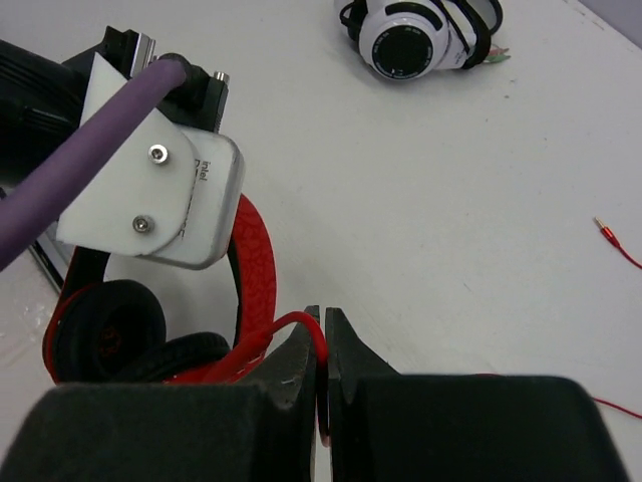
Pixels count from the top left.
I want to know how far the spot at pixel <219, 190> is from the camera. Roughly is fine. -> Approx. 114mm
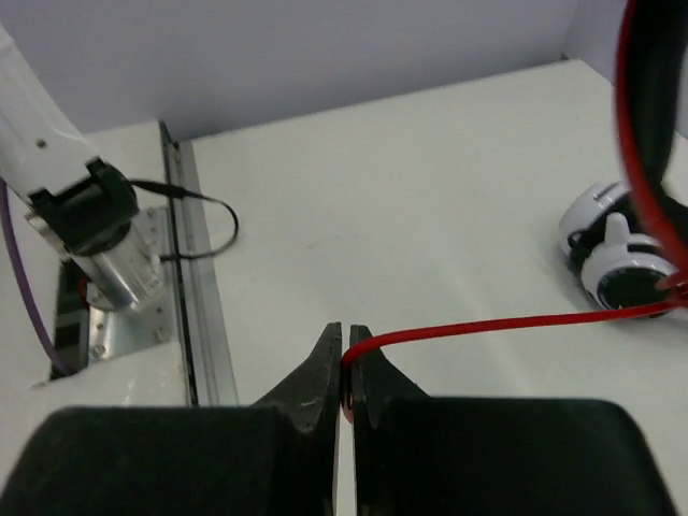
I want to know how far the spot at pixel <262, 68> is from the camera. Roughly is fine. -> Approx. 634mm
